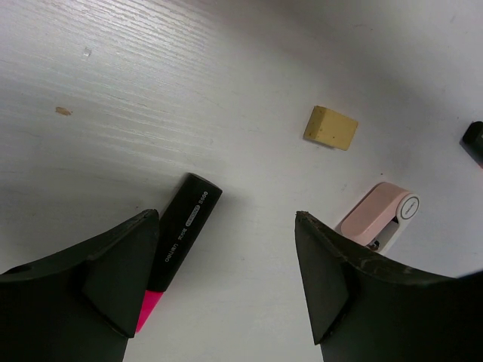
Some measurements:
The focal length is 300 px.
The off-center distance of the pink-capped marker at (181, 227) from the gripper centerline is 0.027 meters left.
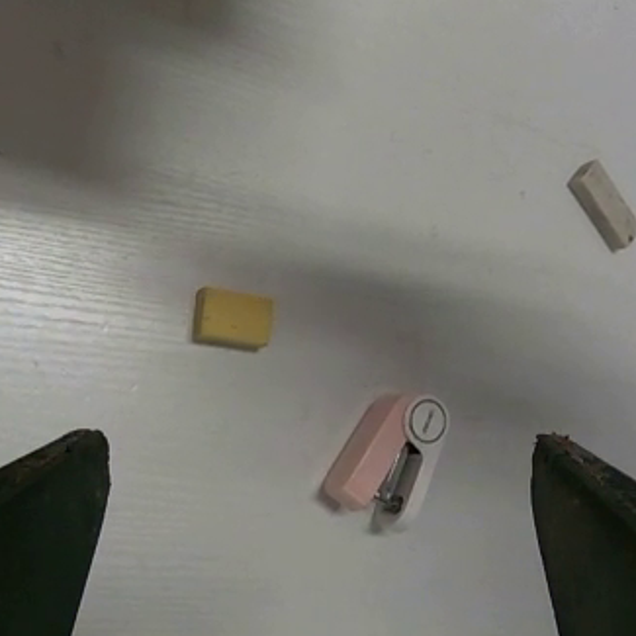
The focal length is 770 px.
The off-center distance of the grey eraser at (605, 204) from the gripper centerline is 0.162 meters right.
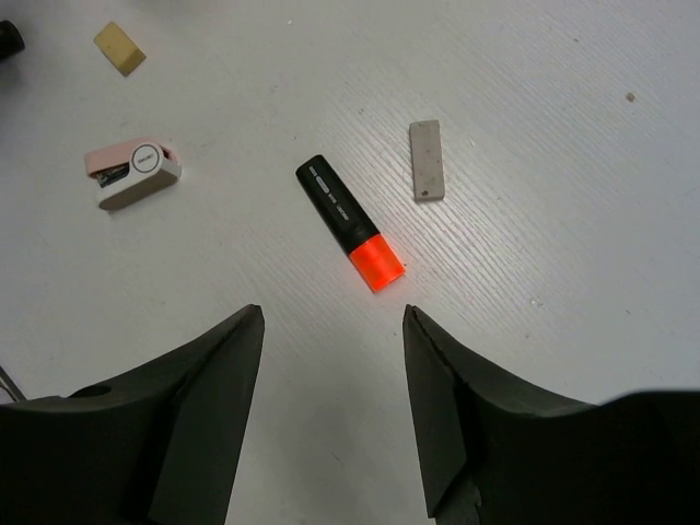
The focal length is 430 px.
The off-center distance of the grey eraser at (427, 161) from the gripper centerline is 0.058 meters right.
